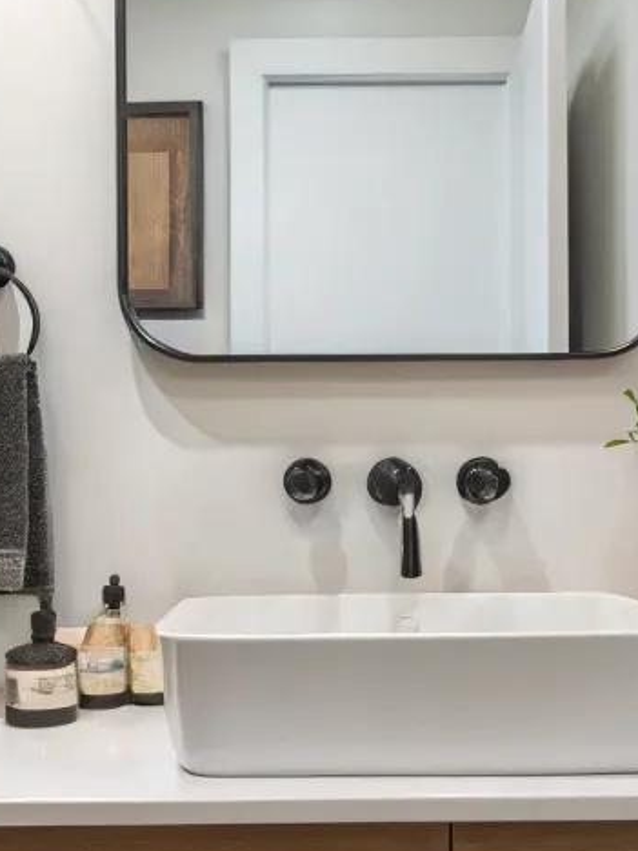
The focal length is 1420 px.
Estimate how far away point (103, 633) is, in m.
1.555
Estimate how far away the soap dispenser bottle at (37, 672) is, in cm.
146.4
